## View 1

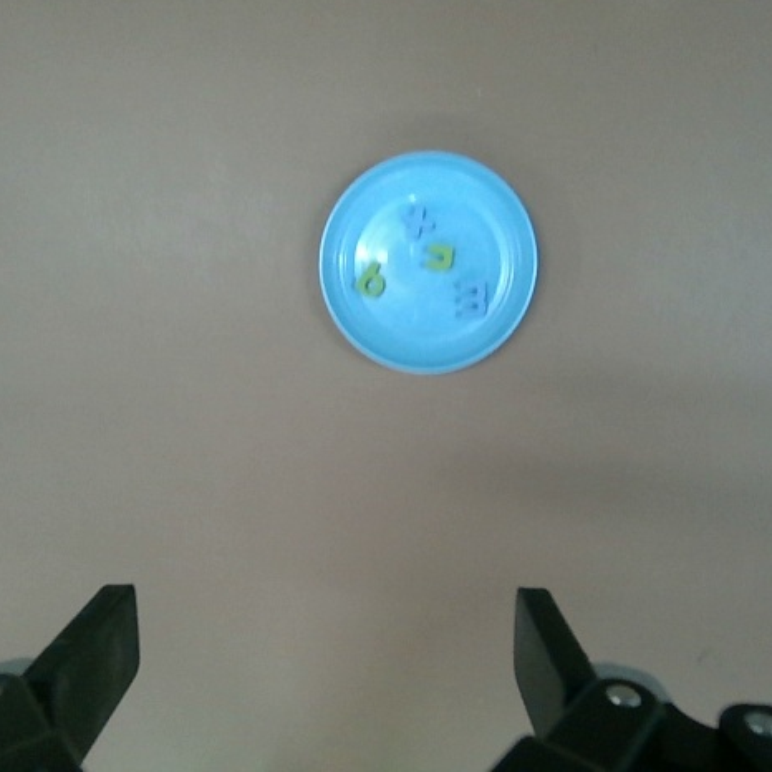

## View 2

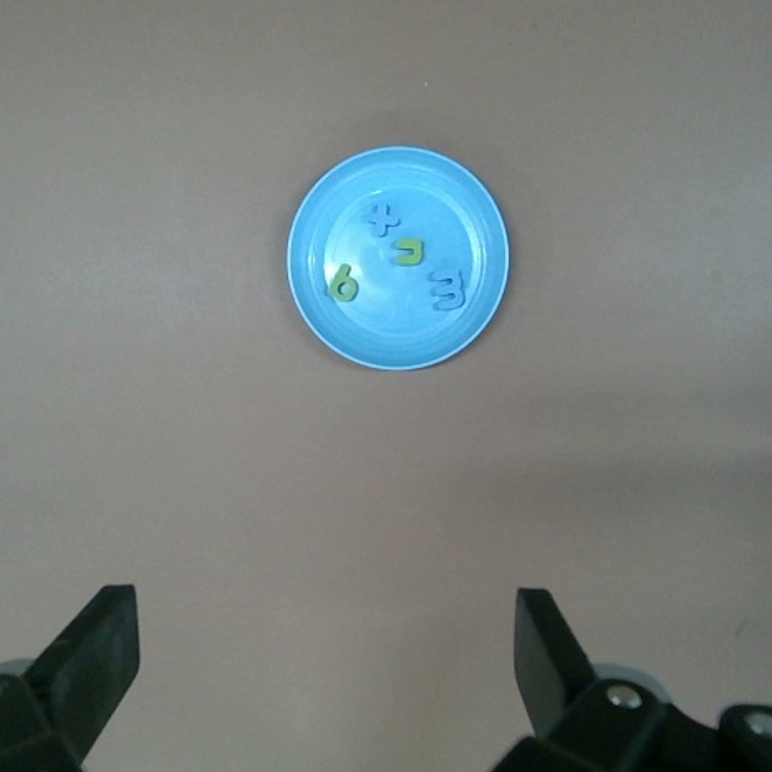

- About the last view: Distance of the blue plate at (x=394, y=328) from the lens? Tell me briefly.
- The depth is 0.603 m.
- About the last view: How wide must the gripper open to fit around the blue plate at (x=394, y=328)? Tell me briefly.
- About 0.201 m, judging by the image.
